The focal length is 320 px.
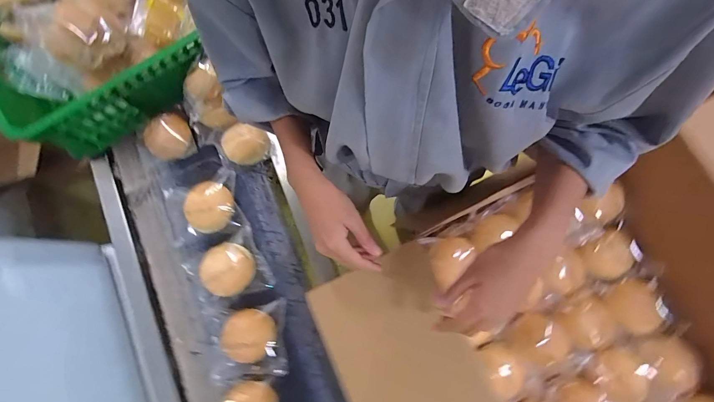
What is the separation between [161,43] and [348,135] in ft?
1.902

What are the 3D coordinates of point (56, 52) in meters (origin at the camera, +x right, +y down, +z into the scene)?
(-0.593, -0.294, 0.637)

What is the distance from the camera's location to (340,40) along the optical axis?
0.819ft

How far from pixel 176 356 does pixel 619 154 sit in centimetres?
78.2

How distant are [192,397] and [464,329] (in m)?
0.563

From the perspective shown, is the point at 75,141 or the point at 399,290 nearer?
the point at 399,290

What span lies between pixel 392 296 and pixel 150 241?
1.752 ft

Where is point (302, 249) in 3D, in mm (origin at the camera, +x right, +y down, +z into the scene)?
(-115, 104, 687)

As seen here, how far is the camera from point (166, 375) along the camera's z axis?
0.679m

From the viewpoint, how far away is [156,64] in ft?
1.960

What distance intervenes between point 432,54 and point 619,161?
0.274 m

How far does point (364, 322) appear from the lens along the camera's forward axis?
0.467 m

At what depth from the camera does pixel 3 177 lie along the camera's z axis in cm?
98.7

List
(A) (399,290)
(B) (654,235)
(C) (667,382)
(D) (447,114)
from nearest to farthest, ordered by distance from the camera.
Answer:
1. (D) (447,114)
2. (A) (399,290)
3. (C) (667,382)
4. (B) (654,235)

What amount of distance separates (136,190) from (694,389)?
1.132 metres

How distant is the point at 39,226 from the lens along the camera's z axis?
3.681 ft

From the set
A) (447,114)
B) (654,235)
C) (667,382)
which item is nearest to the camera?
(447,114)

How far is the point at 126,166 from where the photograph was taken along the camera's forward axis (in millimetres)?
694

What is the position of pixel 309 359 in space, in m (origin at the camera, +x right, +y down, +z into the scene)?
(-0.094, 0.312, 0.637)

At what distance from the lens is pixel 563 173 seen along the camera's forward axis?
1.087ft

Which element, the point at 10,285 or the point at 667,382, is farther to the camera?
the point at 10,285

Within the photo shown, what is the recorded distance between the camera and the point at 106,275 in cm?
85.4

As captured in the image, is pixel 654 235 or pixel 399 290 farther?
pixel 654 235
